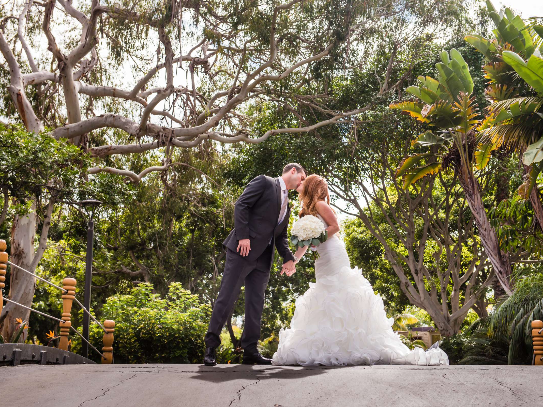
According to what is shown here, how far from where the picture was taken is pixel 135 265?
23484mm

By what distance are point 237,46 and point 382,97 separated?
5038mm

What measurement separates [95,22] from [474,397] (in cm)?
1394

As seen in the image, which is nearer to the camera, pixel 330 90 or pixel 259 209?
pixel 259 209

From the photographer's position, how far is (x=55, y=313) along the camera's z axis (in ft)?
91.2

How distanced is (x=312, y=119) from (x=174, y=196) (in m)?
5.19

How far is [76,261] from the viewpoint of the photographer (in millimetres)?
22700

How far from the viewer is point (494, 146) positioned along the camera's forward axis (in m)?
12.0

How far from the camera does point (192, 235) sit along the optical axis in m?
21.8

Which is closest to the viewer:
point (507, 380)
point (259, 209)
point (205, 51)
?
point (507, 380)

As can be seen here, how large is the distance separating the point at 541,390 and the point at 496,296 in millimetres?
15584

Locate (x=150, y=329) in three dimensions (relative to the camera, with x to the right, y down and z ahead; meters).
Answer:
(-2.63, 2.74, 11.22)

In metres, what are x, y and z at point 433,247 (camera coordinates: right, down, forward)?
(7.82, 2.13, 24.87)

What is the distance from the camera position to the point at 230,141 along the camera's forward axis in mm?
14234

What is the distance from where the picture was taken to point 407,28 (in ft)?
56.7

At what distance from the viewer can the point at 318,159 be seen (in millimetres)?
16108

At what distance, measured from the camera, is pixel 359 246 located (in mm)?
24497

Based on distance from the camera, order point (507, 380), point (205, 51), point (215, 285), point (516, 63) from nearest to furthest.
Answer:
point (507, 380) < point (516, 63) < point (205, 51) < point (215, 285)

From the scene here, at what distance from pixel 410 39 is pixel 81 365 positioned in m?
15.8

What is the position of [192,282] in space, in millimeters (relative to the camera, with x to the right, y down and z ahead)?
(-3423, 3424, 22387)

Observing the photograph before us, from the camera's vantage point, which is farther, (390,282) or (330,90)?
(390,282)

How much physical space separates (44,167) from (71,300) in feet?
13.0

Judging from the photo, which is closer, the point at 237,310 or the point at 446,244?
the point at 446,244
